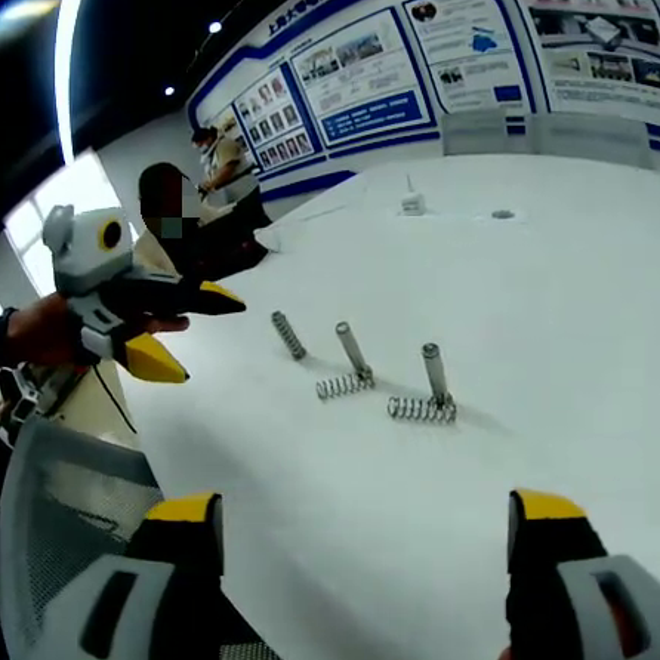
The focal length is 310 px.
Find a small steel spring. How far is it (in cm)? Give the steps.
Pixel: (347, 384)
Edges: (317, 392), (373, 378)
Size in pixels = √((373 - 317)² + (392 - 378)²) = 58 px
Actual size ≈ 5.3 cm
Depth = focal length × actual size / size in pixels = 310 × 5.3 / 58 = 28.3 cm
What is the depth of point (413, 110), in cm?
180.4
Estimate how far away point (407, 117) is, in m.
1.880
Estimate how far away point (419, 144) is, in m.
2.014
